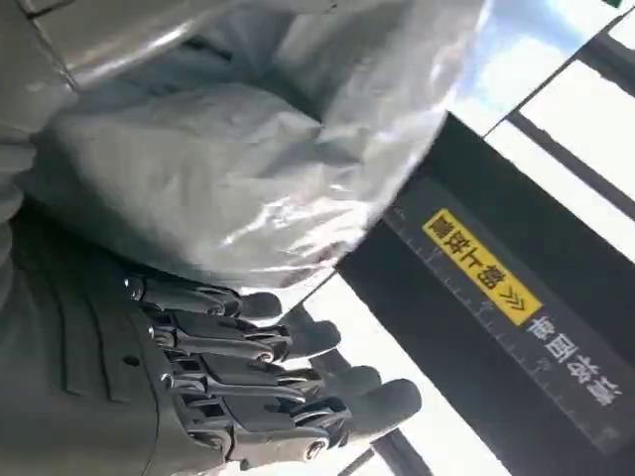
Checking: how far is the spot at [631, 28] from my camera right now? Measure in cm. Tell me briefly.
Roughly 220.2 cm.
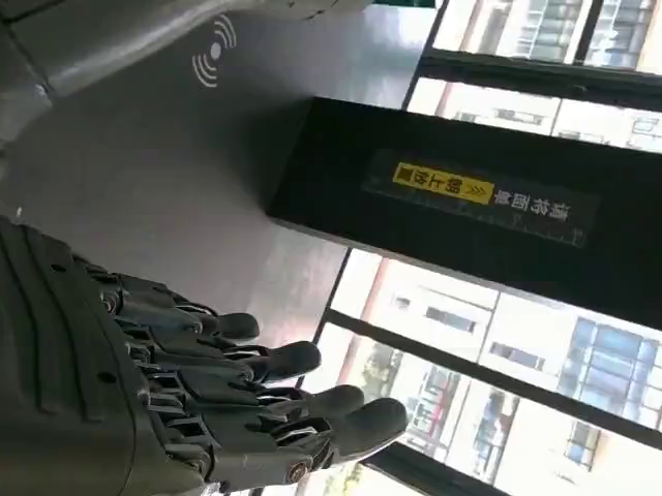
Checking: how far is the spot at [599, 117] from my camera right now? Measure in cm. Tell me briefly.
Roughly 247.1 cm.
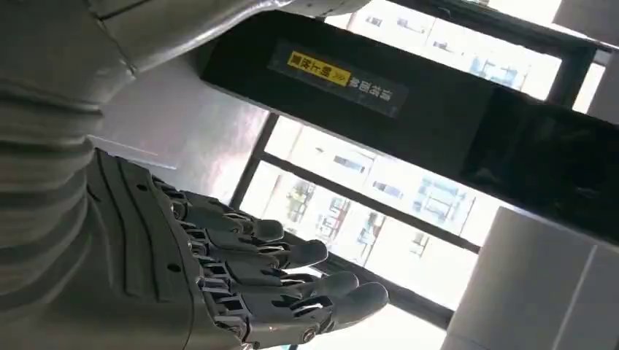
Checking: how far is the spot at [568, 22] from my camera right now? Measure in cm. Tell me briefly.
Roughly 198.9 cm.
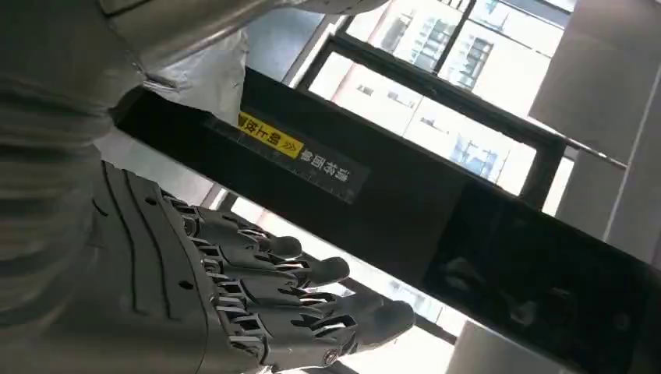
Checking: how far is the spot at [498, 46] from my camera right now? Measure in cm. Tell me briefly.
Roughly 267.9 cm.
